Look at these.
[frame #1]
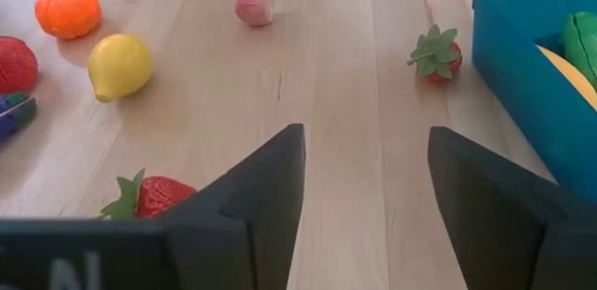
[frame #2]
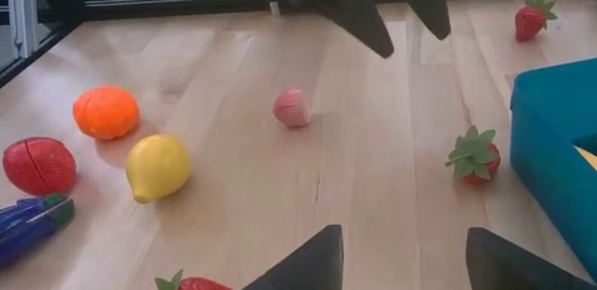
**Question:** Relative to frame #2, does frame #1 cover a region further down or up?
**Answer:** down

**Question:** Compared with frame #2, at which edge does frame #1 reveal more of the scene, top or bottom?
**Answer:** bottom

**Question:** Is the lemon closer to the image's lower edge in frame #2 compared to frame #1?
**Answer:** yes

